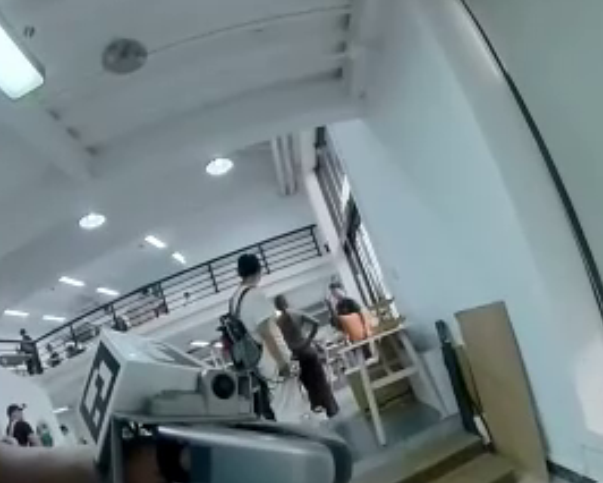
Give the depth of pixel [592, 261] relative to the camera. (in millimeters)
1057 millimetres
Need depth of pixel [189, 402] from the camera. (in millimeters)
219 millimetres
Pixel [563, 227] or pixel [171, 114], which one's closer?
Pixel [563, 227]
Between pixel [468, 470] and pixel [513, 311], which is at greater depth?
Pixel [468, 470]
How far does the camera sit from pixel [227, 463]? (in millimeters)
147 millimetres
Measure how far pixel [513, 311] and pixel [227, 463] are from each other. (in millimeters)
1553 millimetres
